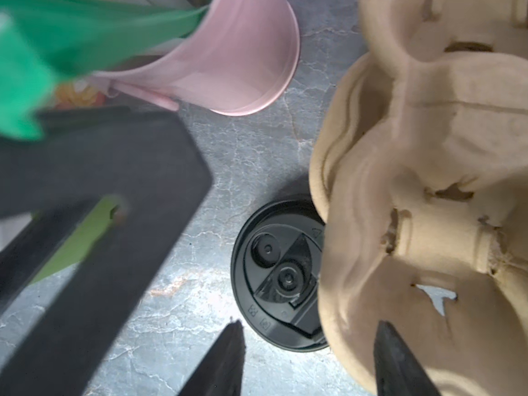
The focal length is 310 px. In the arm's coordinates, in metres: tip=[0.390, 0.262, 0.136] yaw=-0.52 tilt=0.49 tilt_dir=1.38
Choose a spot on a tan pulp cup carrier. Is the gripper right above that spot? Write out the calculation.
Tan pulp cup carrier: pixel (527, 6)
Going straight down, the gripper lands at: (315, 305)
Gap right in the picture: about 0.092 m
Gap up in the picture: about 0.116 m
Picture right, in the arm's axes = (cos(yaw), sin(yaw)) = (cos(-0.52), sin(-0.52)) = (0.868, -0.497)
Picture up, in the arm's axes = (-sin(yaw), cos(yaw)) = (0.497, 0.868)
Move = gap right * picture right + gap up * picture up = 0.092 * (0.868, -0.497) + 0.116 * (0.497, 0.868) = (0.138, 0.055) m
New position = tip + move = (0.390, 0.262) + (0.138, 0.055) = (0.528, 0.317) m
Length of the move = sqrt(0.138^2 + 0.055^2) = 0.149 m
Lined up (within 0.02 m)? 0.149 >= 0.02, so no
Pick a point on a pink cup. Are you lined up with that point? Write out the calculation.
Pink cup: pixel (228, 71)
Going straight down, the gripper lands at: (315, 305)
Gap right in the picture: about -0.040 m
Gap up in the picture: about 0.090 m
Picture right, in the arm's axes = (cos(yaw), sin(yaw)) = (cos(-0.52), sin(-0.52)) = (0.868, -0.497)
Picture up, in the arm's axes = (-sin(yaw), cos(yaw)) = (0.497, 0.868)
Move = gap right * picture right + gap up * picture up = -0.040 * (0.868, -0.497) + 0.090 * (0.497, 0.868) = (0.010, 0.098) m
New position = tip + move = (0.390, 0.262) + (0.010, 0.098) = (0.400, 0.360) m
Length of the move = sqrt(0.010^2 + 0.098^2) = 0.099 m
Lined up (within 0.02 m)? 0.099 >= 0.02, so no
